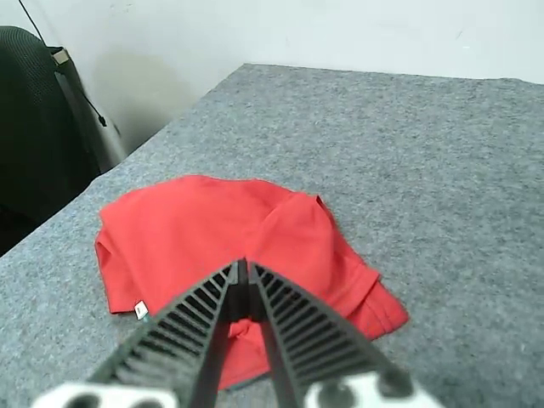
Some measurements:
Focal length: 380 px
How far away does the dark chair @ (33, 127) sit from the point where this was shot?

53.0 cm.

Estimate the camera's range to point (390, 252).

30.0 cm.

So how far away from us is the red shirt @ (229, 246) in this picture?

28.0 cm.

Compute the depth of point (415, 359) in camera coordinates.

23.8 cm.

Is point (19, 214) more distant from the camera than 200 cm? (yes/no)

No.

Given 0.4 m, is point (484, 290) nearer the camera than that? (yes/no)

Yes.

